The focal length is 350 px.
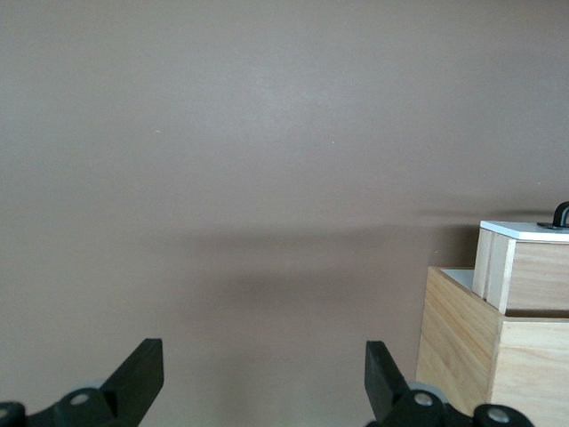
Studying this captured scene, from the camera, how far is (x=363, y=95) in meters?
0.53

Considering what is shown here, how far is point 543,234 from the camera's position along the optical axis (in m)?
0.39

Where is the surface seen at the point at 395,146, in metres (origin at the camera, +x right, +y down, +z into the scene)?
(0.172, -0.113, 0.549)

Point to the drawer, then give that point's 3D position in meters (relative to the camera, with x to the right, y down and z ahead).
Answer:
(524,266), at (0.301, 0.062, 0.432)

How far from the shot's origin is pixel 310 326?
23.61 inches

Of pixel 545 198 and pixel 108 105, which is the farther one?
pixel 545 198

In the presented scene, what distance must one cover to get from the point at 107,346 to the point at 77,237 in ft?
0.65

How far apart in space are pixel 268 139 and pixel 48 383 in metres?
0.58

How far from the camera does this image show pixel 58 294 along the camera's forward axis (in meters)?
0.58

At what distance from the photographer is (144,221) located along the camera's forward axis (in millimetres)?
559

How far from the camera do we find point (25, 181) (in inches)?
21.30

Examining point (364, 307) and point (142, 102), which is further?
point (364, 307)

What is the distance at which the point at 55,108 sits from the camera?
0.52 meters

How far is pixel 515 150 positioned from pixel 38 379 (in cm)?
90.3

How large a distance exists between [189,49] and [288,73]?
15.2cm

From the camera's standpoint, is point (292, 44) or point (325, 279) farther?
point (325, 279)

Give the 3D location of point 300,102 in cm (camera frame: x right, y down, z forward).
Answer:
(2.1, -17.7, 53.2)

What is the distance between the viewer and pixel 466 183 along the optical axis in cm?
56.4
